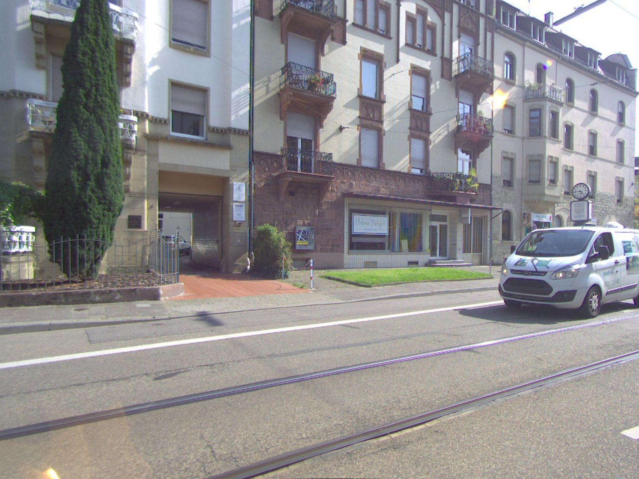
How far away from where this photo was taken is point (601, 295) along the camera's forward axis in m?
8.50

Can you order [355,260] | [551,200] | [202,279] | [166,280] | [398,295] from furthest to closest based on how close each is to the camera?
1. [551,200]
2. [355,260]
3. [202,279]
4. [398,295]
5. [166,280]

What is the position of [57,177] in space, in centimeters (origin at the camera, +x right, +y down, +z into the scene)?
(-592, -135, 920)

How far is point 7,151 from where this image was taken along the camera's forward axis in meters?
13.1

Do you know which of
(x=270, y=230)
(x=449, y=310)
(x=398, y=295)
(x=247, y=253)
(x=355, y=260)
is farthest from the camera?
(x=355, y=260)

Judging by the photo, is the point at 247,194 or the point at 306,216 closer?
the point at 247,194

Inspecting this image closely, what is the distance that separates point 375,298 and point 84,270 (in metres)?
7.49

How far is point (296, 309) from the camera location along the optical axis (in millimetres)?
9113

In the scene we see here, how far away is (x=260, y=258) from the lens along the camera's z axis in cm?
1564

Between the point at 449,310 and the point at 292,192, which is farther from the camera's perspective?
the point at 292,192

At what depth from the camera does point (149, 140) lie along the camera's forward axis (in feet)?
49.6

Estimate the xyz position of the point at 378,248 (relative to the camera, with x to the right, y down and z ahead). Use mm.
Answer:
(3733, 536, 24728)

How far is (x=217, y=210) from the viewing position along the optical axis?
17.4 metres

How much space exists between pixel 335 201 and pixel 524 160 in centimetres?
1597

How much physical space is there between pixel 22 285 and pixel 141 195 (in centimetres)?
620

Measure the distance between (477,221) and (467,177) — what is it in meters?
3.63

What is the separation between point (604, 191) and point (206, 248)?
33823 mm

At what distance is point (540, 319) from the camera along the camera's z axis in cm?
773

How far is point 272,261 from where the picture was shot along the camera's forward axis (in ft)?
48.0

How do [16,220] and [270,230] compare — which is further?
[270,230]

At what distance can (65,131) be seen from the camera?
9.34 meters

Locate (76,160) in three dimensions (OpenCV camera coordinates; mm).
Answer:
(-5576, -1735, 9314)

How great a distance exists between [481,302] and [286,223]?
10.2 m
